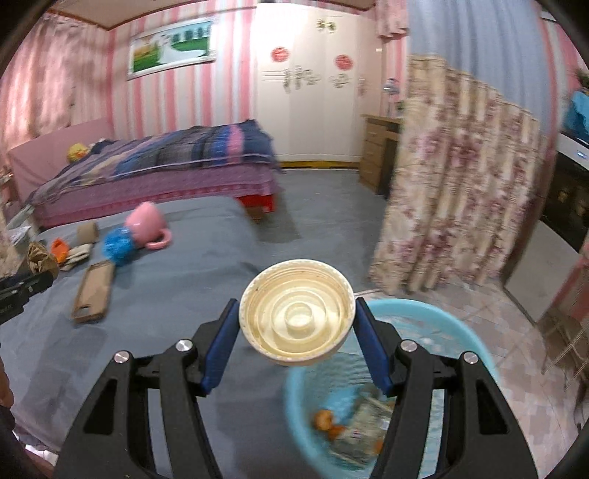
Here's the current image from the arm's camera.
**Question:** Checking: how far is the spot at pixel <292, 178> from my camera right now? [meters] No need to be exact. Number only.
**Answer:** 2.3

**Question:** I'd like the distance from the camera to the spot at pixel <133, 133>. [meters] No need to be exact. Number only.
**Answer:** 2.4

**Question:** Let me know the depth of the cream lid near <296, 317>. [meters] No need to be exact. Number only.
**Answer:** 0.1

